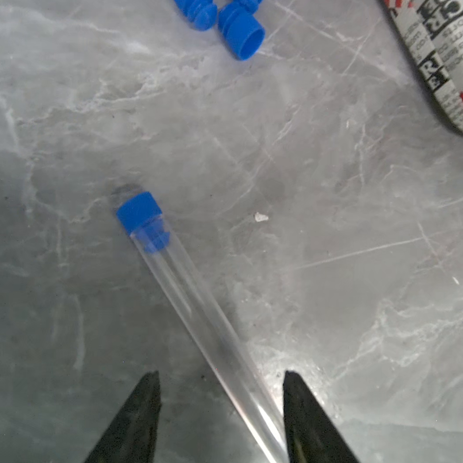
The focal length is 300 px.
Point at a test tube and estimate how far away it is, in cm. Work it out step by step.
Location: (202, 320)
Edge pixels: (198, 347), (231, 326)
Span in pixels = √((231 − 198)² + (347 − 326)²) = 39 px
True span ≈ 1.6 cm
Distance = focal length × true span / span in pixels = 300 × 1.6 / 39 = 12.3 cm
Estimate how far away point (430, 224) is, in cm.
14.4
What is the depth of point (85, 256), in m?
0.119
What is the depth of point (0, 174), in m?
0.119
